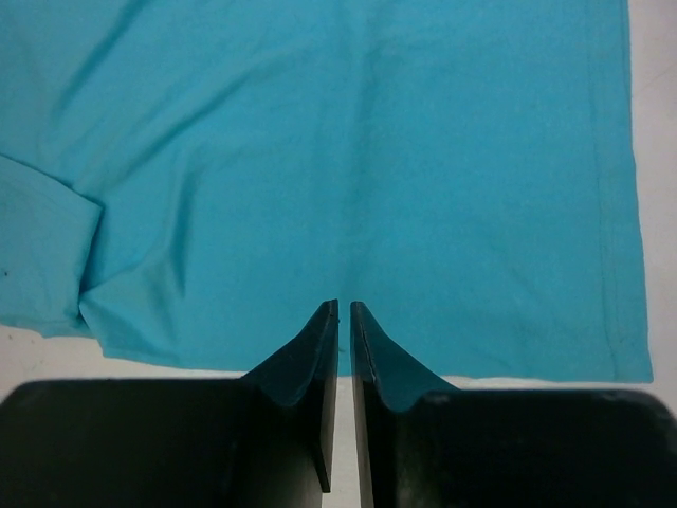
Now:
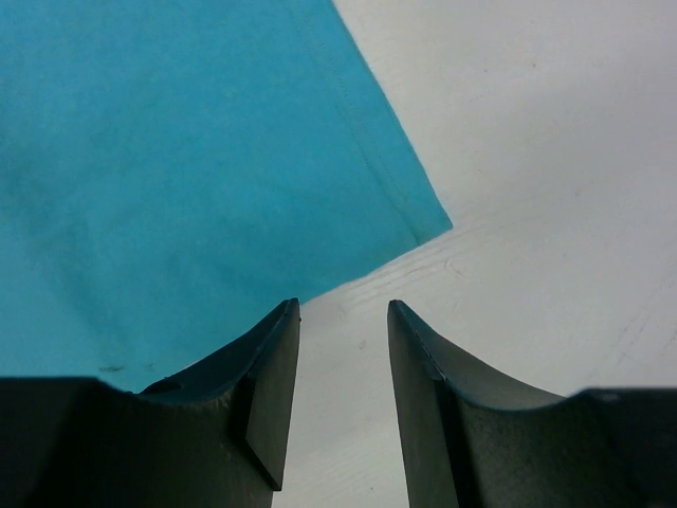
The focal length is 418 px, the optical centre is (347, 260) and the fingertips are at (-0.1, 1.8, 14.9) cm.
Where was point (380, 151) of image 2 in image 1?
[617, 294]
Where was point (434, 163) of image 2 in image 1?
[658, 324]
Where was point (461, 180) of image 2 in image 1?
out of view
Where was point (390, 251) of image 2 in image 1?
[587, 374]
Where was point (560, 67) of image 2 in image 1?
out of view
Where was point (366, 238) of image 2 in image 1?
[572, 354]
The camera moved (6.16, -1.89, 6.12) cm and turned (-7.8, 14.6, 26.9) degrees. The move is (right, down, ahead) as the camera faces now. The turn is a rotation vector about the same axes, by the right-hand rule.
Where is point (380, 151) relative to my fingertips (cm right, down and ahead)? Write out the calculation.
Match in image 1: (617, 294)
Lens distortion: small
With the camera's turn undone = (617, 294) rotated by (7.8, -14.6, -26.9) degrees = (467, 148)
Shift in x = 467 − 380 = 87 px
Pixels from centre = 467 − 347 = 120 px
Depth = (focal length × move right − pixels from centre × move ahead) ÷ shift = (418 × 6.16 − 120 × 6.12) ÷ 87 = (2574.88 − 734.4) ÷ 87 = 1840.48 ÷ 87 = 21.2 cm
Right of the camera = (x − centre x) × depth ÷ focal length = (380 − 347) × 21.2 ÷ 418 = 1.7 cm
Down from the camera = (y − centre y) × depth ÷ focal length = (151 − 260) × 21.2 ÷ 418 = -5.5 cm
From the fingertips = (right, down, depth) − fingertips = (1.7, -5.5, 21.2) − (-0.1, 1.8, 14.9) = (1.8, -7.3, 6.3) cm
Between the fingers? no
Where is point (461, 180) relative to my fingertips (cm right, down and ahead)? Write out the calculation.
Match in image 1: out of view, so can't triangulate
Depth ≈ 21.1 cm
Right of the camera = (x − centre x) × depth ÷ focal length = (461 − 347) × 21.1 ÷ 418 = 5.8 cm
Down from the camera = (y − centre y) × depth ÷ focal length = (180 − 260) × 21.1 ÷ 418 = -4.0 cm
From the fingertips = (right, down, depth) − fingertips = (5.8, -4.0, 21.1) − (-0.1, 1.8, 14.9) = (5.9, -5.8, 6.2) cm
Between the fingers? no
